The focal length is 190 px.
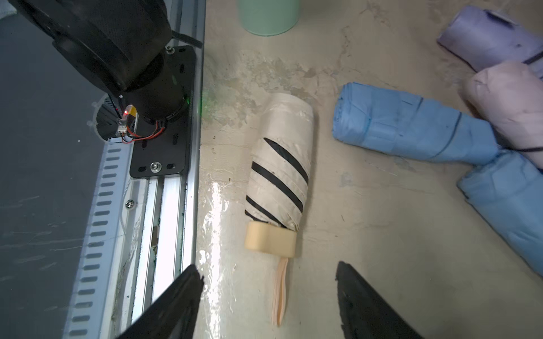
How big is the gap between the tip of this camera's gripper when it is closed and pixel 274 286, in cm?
11.8

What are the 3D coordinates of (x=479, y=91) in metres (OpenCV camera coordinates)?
(0.233, -0.079, 0.210)

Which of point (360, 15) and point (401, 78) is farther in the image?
point (360, 15)

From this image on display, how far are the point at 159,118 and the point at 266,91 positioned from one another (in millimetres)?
148

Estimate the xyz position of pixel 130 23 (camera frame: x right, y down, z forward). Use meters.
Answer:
(-0.112, -0.109, 0.154)

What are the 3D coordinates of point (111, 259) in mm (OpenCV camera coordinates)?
(-176, 96, 213)

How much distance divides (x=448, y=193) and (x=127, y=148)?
0.397m

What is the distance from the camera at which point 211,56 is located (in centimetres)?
30.2

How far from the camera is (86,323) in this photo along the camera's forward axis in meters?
0.195

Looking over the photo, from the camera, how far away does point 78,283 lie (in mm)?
207

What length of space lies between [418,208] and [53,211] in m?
0.429

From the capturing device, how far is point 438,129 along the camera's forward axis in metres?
0.199

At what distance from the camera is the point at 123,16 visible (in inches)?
5.87

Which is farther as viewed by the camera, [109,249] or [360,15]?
[360,15]

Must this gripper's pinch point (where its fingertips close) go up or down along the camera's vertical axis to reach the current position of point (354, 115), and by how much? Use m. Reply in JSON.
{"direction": "up", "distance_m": 0.104}

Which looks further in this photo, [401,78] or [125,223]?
[401,78]

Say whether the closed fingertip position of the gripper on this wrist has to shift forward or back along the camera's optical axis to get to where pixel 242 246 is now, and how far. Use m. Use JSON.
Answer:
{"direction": "forward", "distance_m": 0.115}

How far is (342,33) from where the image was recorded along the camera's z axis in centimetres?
29.9

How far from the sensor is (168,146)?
0.805 ft

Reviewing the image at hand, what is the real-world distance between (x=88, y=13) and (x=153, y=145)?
137 mm

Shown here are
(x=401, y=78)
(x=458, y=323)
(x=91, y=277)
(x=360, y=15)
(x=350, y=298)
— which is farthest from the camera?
(x=360, y=15)

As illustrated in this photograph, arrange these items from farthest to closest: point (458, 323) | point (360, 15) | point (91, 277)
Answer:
point (360, 15)
point (91, 277)
point (458, 323)

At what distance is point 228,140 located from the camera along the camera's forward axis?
0.828 feet

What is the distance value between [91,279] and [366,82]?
0.405 metres

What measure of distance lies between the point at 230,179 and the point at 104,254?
0.160 meters

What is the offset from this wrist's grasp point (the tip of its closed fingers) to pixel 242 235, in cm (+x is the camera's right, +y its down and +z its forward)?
(-2.9, 2.0, 11.9)

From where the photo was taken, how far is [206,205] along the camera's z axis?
227 mm
